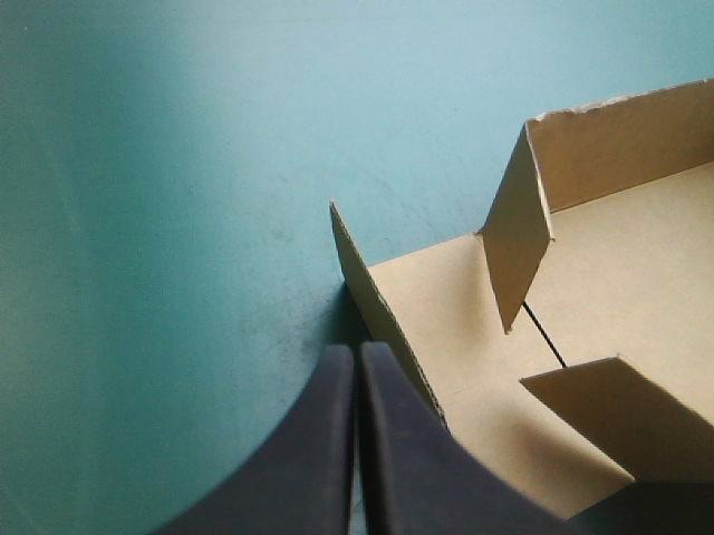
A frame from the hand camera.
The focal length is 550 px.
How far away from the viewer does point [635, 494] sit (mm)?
roughly 309 mm
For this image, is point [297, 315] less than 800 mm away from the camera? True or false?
true
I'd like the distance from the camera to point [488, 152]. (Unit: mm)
roughly 462 mm
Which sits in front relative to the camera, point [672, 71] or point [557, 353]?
point [557, 353]
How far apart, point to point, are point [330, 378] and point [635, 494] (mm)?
roughly 289 mm
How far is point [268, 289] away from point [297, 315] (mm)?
roughly 26 mm
